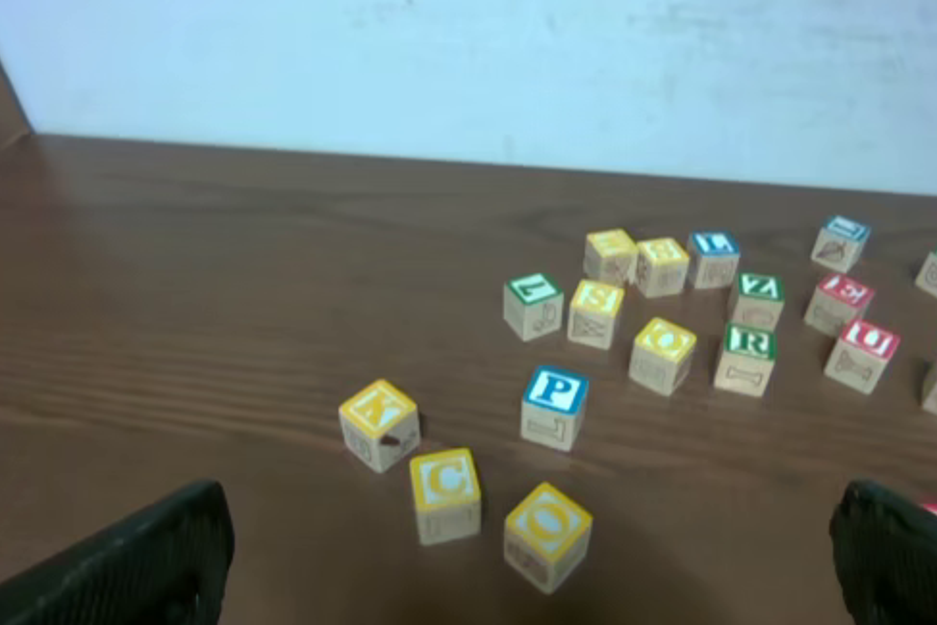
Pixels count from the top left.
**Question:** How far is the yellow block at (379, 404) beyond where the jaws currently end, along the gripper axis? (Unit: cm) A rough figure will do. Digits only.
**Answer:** 20

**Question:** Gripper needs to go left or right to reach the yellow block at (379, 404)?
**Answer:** left

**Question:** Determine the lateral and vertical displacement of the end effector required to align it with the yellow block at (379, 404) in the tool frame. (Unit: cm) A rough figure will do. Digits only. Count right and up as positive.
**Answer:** [-8, -12]

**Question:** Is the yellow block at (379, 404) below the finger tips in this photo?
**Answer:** no

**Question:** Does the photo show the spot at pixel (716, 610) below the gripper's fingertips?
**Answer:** yes

